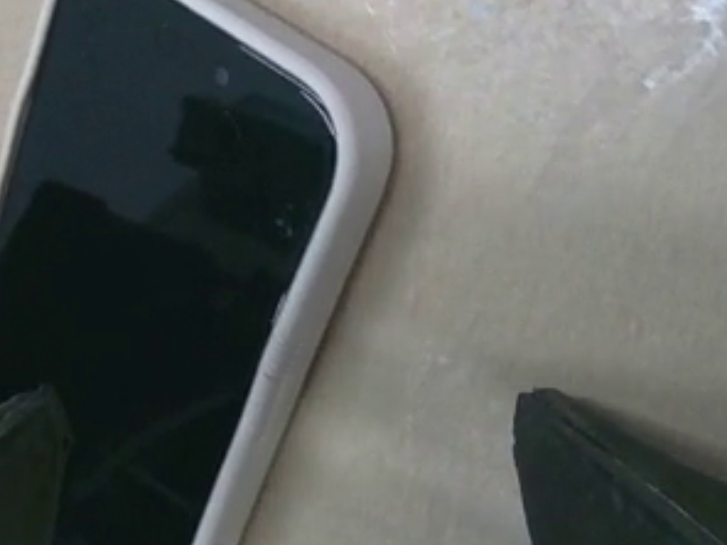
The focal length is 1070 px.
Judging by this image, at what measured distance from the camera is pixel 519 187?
153 millimetres

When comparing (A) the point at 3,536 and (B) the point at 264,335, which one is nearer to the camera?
(A) the point at 3,536

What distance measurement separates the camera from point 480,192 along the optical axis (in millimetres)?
157

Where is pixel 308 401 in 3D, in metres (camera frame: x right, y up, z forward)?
(-0.010, -0.021, 0.184)

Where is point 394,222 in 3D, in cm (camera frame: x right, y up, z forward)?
(0.5, 0.8, 16.7)

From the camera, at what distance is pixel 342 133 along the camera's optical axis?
0.156m

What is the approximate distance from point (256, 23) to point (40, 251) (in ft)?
0.225

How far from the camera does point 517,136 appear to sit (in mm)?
152

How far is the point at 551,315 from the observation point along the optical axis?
154 millimetres

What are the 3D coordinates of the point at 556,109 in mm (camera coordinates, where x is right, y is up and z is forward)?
(26, 23, 148)

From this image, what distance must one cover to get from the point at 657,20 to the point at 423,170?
0.042m

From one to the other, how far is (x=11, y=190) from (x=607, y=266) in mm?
119

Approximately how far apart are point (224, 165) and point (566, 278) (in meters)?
0.057

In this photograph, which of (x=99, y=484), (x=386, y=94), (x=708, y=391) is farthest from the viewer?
(x=99, y=484)

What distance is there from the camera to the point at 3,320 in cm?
21.4

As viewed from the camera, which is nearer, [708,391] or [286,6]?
[708,391]

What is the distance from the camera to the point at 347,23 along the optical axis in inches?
6.49

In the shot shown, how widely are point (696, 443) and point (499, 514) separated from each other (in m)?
0.034

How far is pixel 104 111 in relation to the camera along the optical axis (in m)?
0.185

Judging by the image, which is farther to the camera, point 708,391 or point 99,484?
point 99,484

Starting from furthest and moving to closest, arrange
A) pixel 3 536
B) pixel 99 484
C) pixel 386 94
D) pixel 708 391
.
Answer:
1. pixel 99 484
2. pixel 386 94
3. pixel 708 391
4. pixel 3 536

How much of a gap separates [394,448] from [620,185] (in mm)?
58

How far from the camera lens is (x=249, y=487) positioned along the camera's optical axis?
0.185 metres
